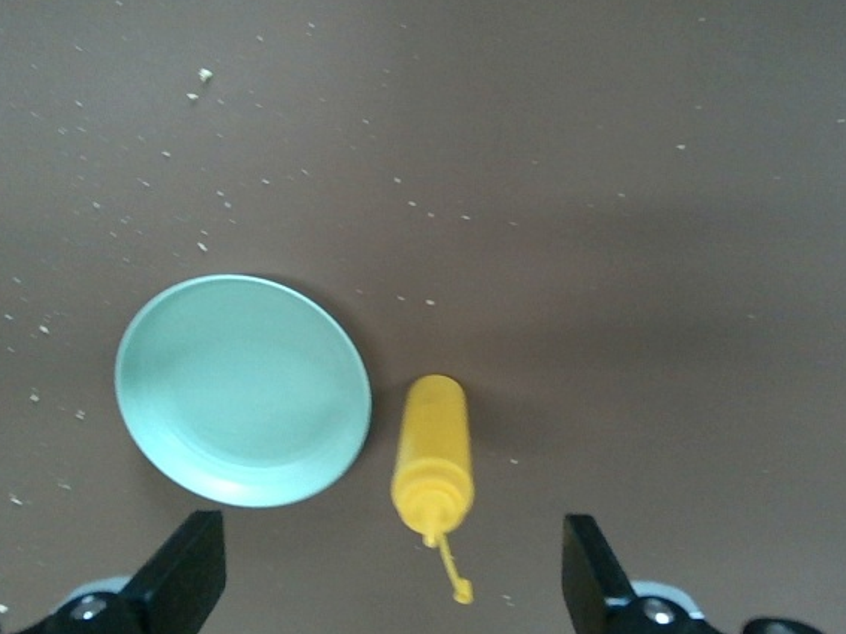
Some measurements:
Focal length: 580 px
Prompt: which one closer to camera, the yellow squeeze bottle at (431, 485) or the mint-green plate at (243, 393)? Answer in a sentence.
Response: The yellow squeeze bottle is the nearer one.

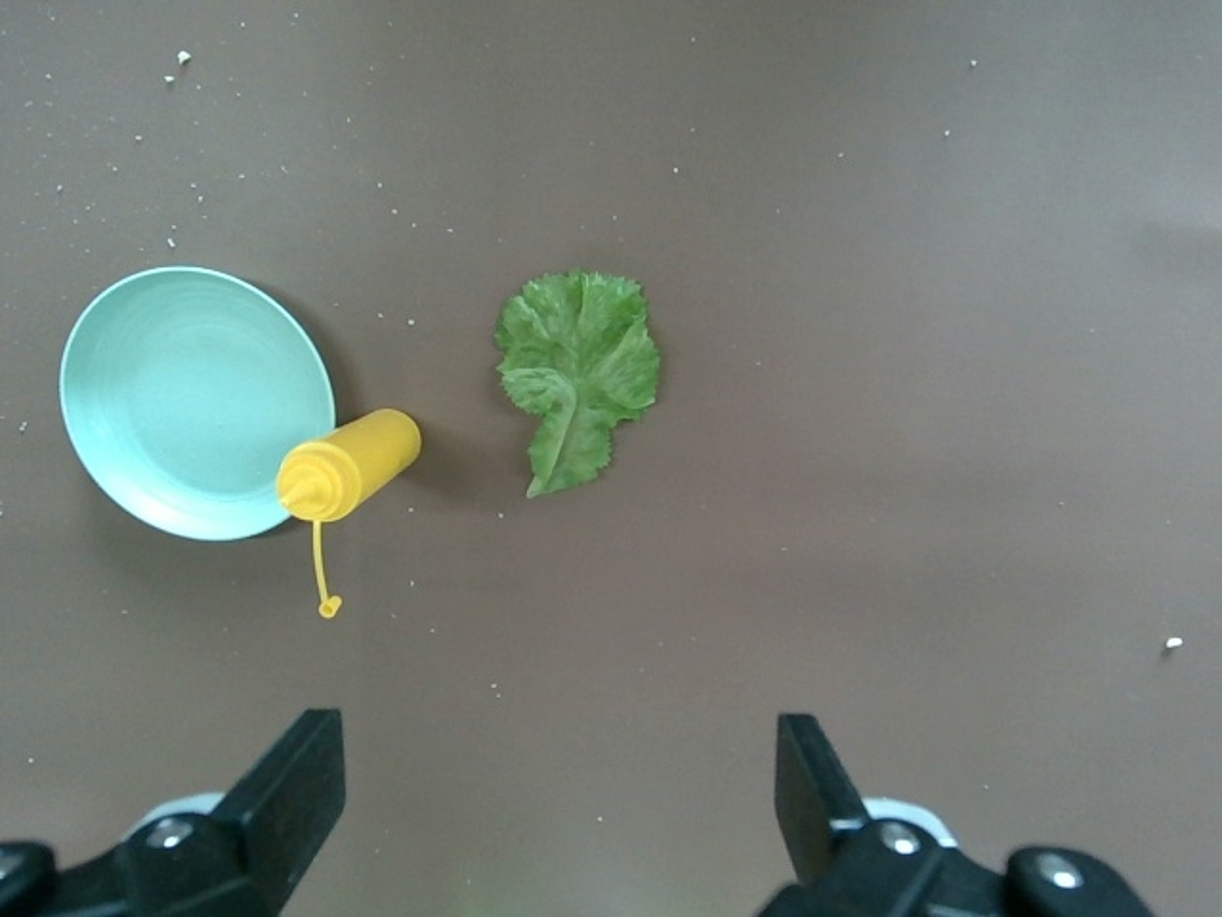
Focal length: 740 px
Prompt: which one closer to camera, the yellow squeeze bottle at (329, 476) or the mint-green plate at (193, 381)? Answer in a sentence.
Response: The yellow squeeze bottle is the nearer one.

